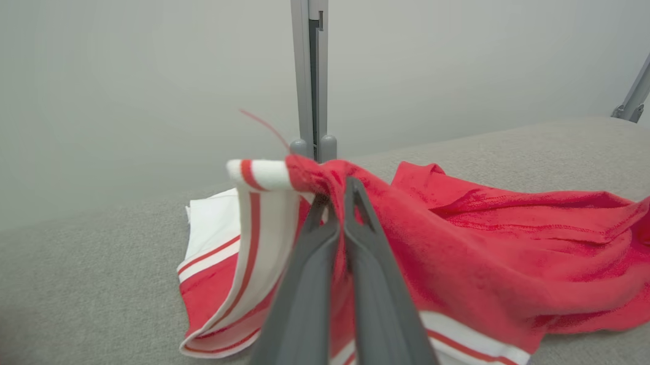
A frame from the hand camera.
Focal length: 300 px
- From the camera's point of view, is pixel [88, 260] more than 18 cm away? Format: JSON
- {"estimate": true}
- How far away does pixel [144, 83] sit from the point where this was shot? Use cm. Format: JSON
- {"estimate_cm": 52.9}
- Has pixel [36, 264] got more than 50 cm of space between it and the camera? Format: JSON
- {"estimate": false}
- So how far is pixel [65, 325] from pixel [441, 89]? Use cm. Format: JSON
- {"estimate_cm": 73.2}
